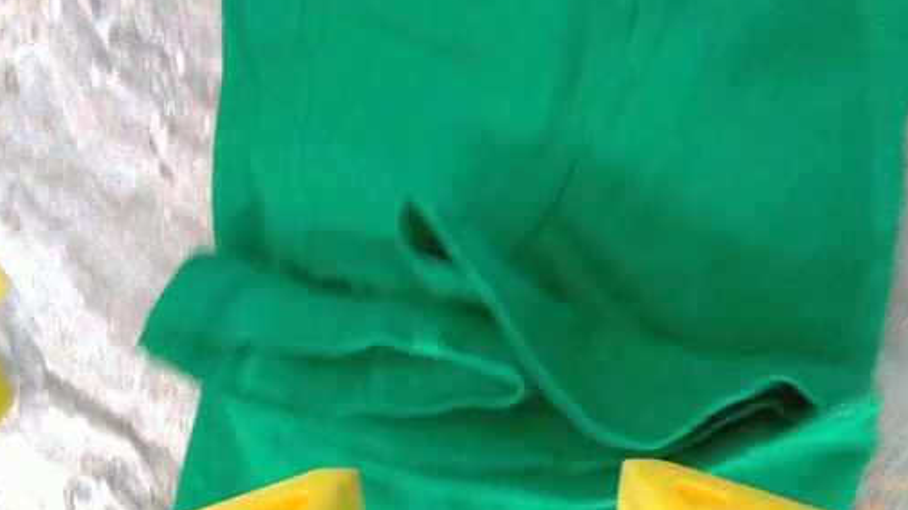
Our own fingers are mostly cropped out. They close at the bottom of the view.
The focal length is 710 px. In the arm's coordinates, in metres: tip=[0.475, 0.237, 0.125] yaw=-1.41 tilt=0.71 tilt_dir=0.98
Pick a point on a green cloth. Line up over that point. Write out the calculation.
Green cloth: pixel (575, 60)
Where the gripper would land: (669, 393)
Gap right in the picture ≈ -0.029 m
Gap up in the picture ≈ 0.083 m
Picture right, in the arm's axes = (cos(yaw), sin(yaw)) = (cos(-1.41), sin(-1.41)) = (0.160, -0.987)
Picture up, in the arm's axes = (-sin(yaw), cos(yaw)) = (0.987, 0.160)
Move = gap right × picture right + gap up × picture up = -0.029 × (0.160, -0.987) + 0.083 × (0.987, 0.160) = (0.077, 0.042) m
New position = tip + move = (0.475, 0.237) + (0.077, 0.042) = (0.552, 0.279) m
Length of the move = √(0.077² + 0.042²) = 0.088 m
Lined up already (within 0.02 m)? 0.088 ≥ 0.02, so no
